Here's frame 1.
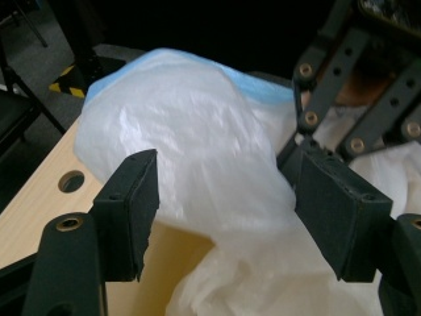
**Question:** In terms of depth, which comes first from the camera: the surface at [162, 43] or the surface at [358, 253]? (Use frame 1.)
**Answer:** surface at [358, 253]

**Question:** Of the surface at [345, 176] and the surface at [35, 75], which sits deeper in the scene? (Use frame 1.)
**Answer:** surface at [35, 75]

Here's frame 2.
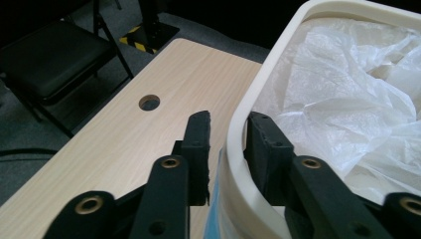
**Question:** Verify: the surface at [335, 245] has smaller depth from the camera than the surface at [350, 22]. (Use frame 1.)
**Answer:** Yes.

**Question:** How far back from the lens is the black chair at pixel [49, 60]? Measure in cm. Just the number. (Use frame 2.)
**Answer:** 89.1

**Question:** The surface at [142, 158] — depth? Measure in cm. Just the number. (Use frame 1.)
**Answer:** 10.2

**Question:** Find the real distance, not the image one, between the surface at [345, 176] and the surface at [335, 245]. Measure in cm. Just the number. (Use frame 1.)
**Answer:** 2.0

